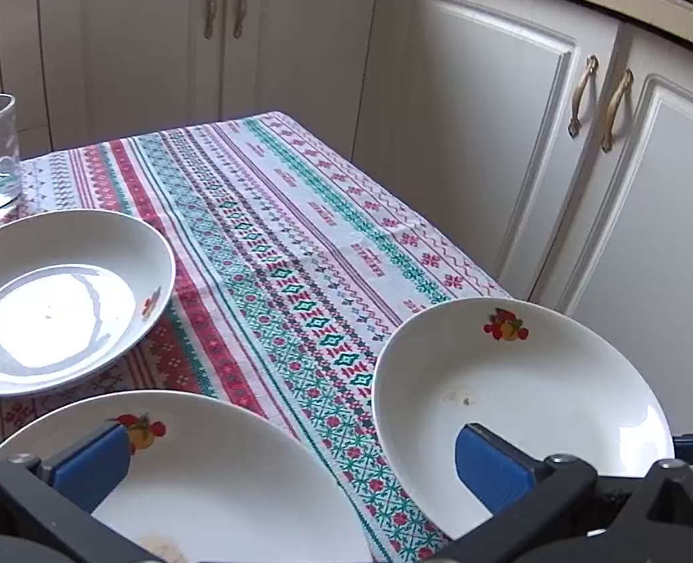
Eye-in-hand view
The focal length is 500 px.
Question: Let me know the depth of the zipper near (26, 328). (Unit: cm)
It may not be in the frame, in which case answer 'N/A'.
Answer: N/A

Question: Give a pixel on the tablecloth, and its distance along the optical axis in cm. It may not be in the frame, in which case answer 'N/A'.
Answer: (300, 234), 40.2 cm

